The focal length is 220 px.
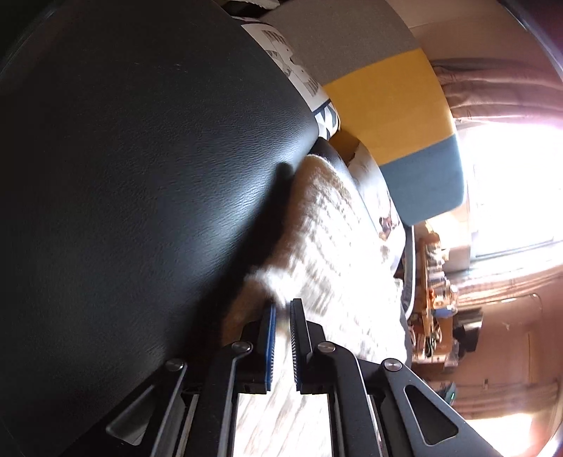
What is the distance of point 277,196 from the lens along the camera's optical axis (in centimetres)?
16.9

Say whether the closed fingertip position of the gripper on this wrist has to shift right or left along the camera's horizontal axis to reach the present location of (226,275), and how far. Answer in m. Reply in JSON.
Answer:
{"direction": "left", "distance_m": 0.031}

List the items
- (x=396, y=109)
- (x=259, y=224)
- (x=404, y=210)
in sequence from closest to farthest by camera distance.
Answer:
(x=259, y=224) → (x=396, y=109) → (x=404, y=210)

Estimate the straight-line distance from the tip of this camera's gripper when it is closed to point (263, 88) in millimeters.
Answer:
207

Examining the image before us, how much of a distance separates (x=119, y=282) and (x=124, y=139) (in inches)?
2.89

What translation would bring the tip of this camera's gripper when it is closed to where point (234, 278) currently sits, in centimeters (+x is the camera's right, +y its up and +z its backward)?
(-2.7, 1.6, 0.4)

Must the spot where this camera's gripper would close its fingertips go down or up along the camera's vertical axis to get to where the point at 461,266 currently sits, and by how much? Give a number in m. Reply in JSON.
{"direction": "down", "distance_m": 0.120}

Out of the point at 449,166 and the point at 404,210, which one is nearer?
the point at 449,166

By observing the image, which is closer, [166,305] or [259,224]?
[166,305]

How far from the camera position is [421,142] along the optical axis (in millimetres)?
625

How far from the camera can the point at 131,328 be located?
7.6 cm

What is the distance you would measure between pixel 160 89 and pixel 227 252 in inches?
4.73

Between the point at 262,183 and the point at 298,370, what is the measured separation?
13.0cm

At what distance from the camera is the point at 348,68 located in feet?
1.669

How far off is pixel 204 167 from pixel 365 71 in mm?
733

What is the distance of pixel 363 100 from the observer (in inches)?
22.87

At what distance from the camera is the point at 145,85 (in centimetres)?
8.9

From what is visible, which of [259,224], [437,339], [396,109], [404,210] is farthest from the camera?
[437,339]

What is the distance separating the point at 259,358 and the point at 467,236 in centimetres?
167.5

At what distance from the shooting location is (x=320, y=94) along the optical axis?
19.13 inches

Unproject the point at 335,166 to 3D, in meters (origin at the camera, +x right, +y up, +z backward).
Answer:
(0.073, 0.107, -0.268)

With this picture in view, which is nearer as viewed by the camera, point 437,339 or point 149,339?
point 149,339

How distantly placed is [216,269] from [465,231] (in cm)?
162.0

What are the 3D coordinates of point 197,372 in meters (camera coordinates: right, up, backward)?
(-0.029, -0.044, -0.063)

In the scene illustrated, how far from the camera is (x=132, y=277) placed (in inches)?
3.21

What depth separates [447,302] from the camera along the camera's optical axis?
125.2cm

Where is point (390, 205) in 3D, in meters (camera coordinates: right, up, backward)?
(0.400, 0.152, -0.714)
